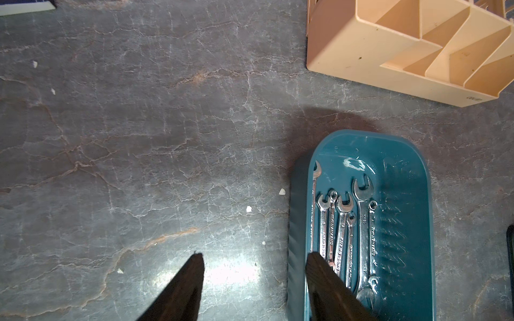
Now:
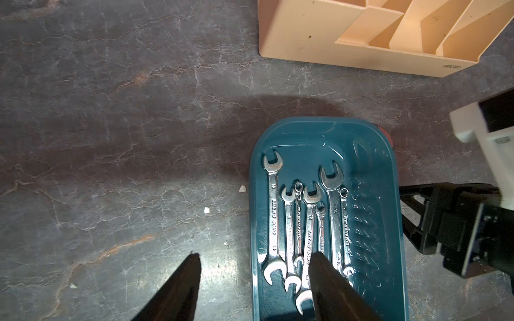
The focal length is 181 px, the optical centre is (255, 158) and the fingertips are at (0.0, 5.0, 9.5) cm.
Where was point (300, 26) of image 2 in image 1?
[356, 48]
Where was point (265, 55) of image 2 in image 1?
[311, 69]
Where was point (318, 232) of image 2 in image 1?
[348, 240]
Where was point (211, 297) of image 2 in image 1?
[246, 295]
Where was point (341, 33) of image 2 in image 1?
[389, 59]
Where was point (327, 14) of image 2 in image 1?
[385, 41]
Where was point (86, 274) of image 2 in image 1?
[133, 260]
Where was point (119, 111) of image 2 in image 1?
[177, 106]
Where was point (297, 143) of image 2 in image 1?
[334, 154]
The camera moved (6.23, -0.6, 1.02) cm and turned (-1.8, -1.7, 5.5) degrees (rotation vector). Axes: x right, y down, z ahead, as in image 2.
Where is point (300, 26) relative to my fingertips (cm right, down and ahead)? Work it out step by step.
Same point in image 1: (356, 48)
Lens distortion: small
With the camera's turn undone = (356, 48) rotated by (1.8, 1.7, -5.5) degrees = (354, 28)
Parallax in x = 354 − 300 = 54 px
Pixels from centre = 354 − 255 = 99 px
Depth = (focal length × move right − pixels from centre × move ahead) / parallax = (181 × 6.23 − 99 × 1.02) / 54 = (1127.63 − 100.98) / 54 = 1026.65 / 54 = 19.0 cm
Right of the camera ≈ 4.8 cm
Down from the camera ≈ -13.0 cm
Offset = (right, down, depth) − fingertips = (4.8, -13.0, 19.0) − (0.0, 5.0, 9.5) = (4.8, -18.0, 9.5) cm
Is that point where the fingertips would close? no
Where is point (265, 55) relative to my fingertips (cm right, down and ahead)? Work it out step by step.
Same point in image 1: (311, 69)
Lens distortion: small
With the camera's turn undone = (311, 69) rotated by (1.8, 1.7, -5.5) degrees = (309, 56)
Parallax in x = 309 − 265 = 44 px
Pixels from centre = 309 − 255 = 54 px
Depth = (focal length × move right − pixels from centre × move ahead) / parallax = (181 × 6.23 − 54 × 1.02) / 44 = (1127.63 − 55.08) / 44 = 1072.55 / 44 = 24.4 cm
Right of the camera ≈ 1.3 cm
Down from the camera ≈ -13.2 cm
Offset = (right, down, depth) − fingertips = (1.3, -13.2, 24.4) − (0.0, 5.0, 9.5) = (1.3, -18.2, 14.9) cm
Is that point where the fingertips would close? no
